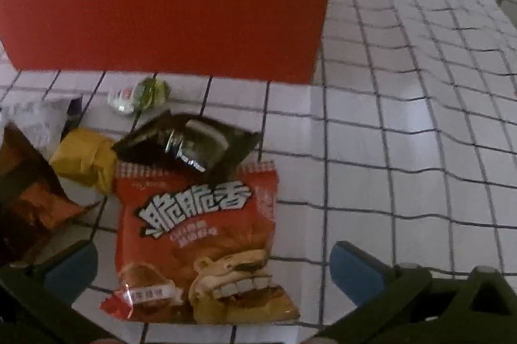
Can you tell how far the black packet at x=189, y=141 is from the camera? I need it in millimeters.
210 mm from the camera.

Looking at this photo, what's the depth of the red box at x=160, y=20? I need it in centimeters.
That's 24.7 cm.

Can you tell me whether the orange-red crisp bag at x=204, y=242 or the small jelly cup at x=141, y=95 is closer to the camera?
The orange-red crisp bag is closer.

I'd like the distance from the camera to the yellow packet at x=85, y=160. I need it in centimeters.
About 21.8 cm from the camera.

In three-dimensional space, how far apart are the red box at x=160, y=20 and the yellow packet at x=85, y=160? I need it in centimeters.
Roughly 11.4 cm in a straight line.

